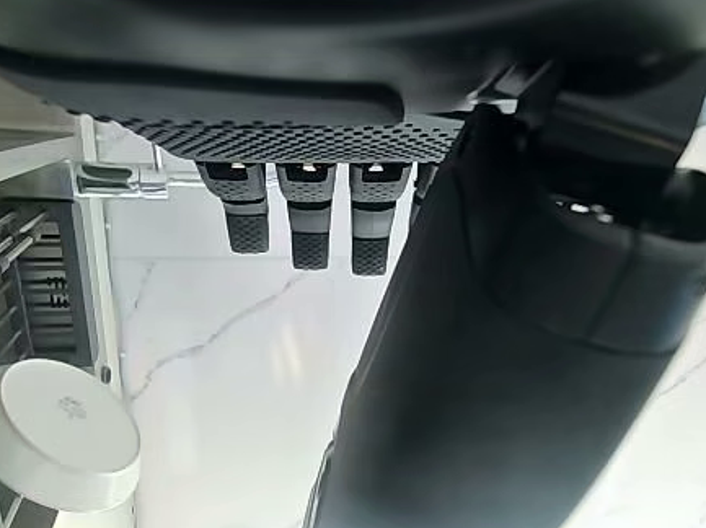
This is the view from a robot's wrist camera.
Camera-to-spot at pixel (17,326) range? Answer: about 54.1 centimeters
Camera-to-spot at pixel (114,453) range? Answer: about 46.1 centimeters
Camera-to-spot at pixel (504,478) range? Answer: about 6.9 centimeters
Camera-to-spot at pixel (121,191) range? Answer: about 57.9 centimeters
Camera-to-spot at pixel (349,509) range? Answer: about 8.2 centimeters
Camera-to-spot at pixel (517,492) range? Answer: about 7.0 centimeters
